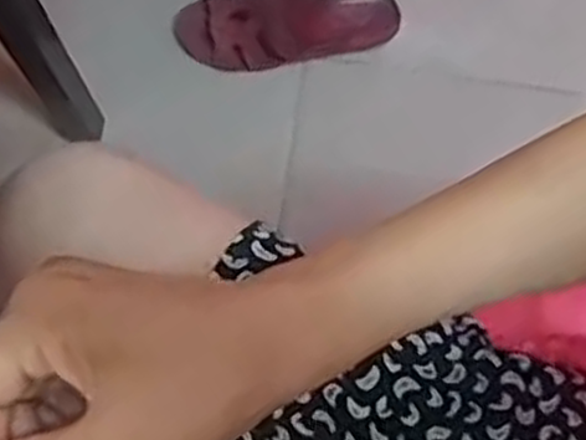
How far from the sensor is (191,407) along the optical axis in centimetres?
29.6

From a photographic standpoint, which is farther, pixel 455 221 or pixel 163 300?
pixel 455 221

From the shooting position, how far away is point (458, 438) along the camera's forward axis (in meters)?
0.450

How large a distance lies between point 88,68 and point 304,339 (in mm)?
743

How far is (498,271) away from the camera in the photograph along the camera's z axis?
0.348 meters

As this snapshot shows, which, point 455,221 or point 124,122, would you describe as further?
point 124,122

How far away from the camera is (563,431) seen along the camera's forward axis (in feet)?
1.487

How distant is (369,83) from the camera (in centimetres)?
99.6

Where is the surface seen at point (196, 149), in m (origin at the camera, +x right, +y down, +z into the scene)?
(-0.105, -0.077, 1.026)

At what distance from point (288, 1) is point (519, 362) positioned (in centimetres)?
54.7

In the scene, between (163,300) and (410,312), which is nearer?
(163,300)

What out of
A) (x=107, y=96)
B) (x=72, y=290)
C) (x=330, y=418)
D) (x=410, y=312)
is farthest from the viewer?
(x=107, y=96)

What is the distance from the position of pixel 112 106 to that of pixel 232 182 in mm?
183

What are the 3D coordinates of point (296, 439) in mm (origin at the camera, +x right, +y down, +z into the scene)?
(1, 106, 461)

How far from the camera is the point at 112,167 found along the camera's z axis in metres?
0.495

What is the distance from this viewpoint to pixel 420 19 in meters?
1.111

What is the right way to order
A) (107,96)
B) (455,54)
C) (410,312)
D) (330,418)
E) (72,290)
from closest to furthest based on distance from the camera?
(72,290), (410,312), (330,418), (107,96), (455,54)

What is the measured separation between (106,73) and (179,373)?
0.754 meters

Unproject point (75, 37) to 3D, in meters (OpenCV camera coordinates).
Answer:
(-0.234, -0.195, 1.000)

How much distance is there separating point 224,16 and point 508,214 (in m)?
0.629

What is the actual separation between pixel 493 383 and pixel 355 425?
0.070m

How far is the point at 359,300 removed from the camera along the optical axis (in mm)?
328

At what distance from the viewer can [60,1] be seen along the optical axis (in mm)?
1000
